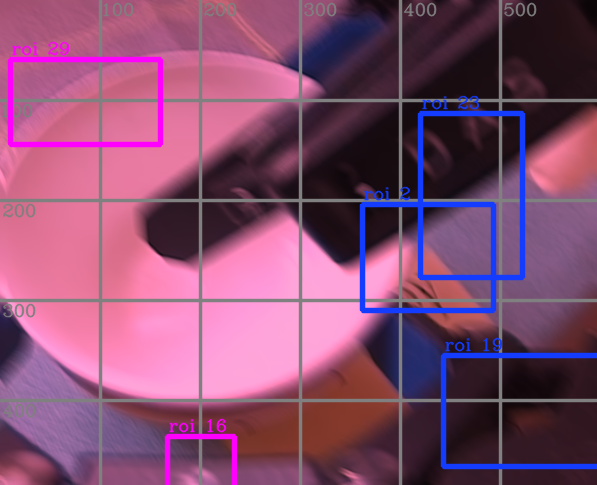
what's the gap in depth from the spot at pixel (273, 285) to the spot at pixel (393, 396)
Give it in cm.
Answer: 4.2 centimeters
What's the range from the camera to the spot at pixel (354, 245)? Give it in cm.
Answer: 8.0 centimeters
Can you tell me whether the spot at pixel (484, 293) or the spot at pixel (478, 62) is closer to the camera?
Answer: the spot at pixel (478, 62)
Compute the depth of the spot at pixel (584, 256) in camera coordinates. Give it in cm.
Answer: 26.4 centimeters
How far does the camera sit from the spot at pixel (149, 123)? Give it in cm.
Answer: 17.5 centimeters
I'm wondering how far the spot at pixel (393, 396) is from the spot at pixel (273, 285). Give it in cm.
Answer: 7.5 centimeters
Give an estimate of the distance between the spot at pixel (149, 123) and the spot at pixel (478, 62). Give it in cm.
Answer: 13.0 centimeters
